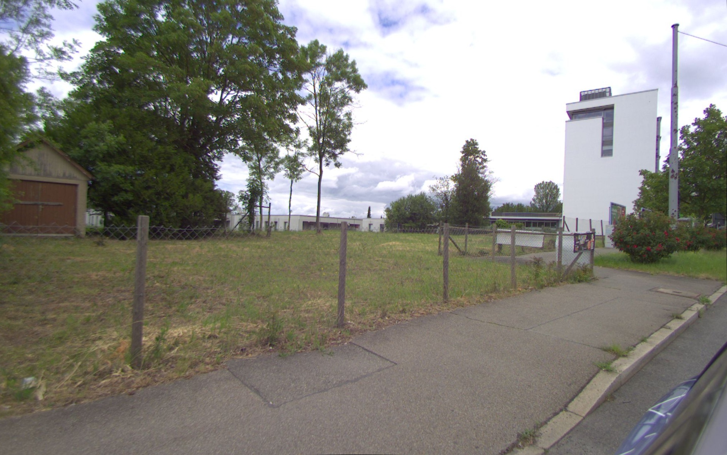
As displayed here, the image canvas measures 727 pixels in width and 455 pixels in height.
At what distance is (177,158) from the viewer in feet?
59.3

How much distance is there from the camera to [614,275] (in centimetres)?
1130

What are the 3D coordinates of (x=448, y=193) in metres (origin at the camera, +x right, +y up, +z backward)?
(13.42, 4.27, -55.82)

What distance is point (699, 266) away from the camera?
12.7 m

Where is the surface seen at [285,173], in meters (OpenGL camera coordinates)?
(-6.97, 4.57, -35.77)

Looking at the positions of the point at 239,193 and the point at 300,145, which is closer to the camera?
the point at 239,193

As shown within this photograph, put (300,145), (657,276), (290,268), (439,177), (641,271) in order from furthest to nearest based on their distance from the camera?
(439,177)
(300,145)
(641,271)
(657,276)
(290,268)

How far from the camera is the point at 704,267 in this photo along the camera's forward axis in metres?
12.4

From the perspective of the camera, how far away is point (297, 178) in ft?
120

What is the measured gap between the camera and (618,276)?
10.9 meters

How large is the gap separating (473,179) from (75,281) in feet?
177

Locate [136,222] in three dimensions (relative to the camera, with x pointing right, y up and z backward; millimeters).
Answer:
(-9742, 46, -16458)

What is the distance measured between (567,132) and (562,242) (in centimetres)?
6961

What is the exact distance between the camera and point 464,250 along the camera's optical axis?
49.4 feet

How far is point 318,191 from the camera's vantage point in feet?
94.5

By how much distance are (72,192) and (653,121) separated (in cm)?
7806

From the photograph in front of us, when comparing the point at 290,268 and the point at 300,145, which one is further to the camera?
the point at 300,145

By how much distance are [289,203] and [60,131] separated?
69.8 ft

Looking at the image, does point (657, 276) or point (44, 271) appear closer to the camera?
point (44, 271)

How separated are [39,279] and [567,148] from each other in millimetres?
78954

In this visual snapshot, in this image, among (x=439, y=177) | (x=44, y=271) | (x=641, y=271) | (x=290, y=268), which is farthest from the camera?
(x=439, y=177)

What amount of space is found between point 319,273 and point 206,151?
16392 millimetres

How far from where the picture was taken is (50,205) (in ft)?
48.3
